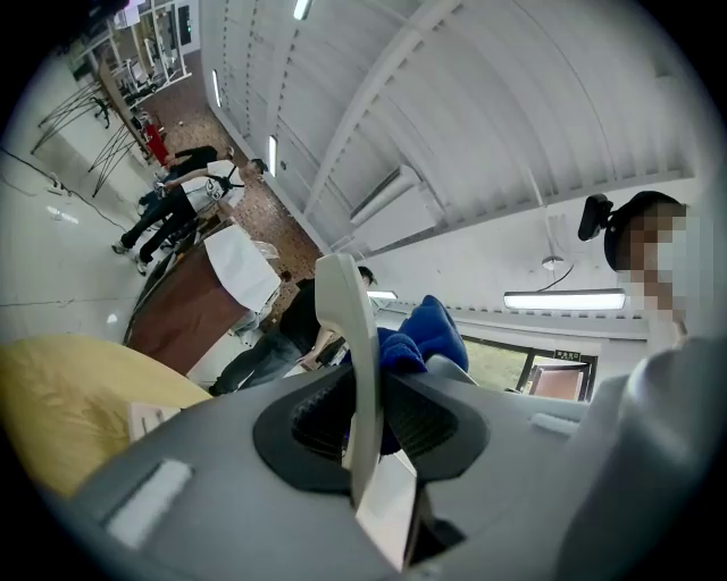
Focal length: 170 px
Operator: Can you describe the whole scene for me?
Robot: This is a tilted fisheye view of a large indoor room, with a grey device and a pale upright piece filling the foreground. Several people are around the room, some of them standing near a table with a brown and white top, and someone at the right has a blurred-out face. There is a bundle of blue fabric near the middle, and bright strip lights hang from the white ceiling.
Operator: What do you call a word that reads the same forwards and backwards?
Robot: It is called a palindrome.
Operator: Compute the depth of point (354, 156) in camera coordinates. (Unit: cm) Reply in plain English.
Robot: 216cm from the camera.
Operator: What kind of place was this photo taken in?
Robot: It was taken indoors, in a large workshop-like room with a high white ceiling.
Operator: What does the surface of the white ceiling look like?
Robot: Ribbed, with long parallel ridges
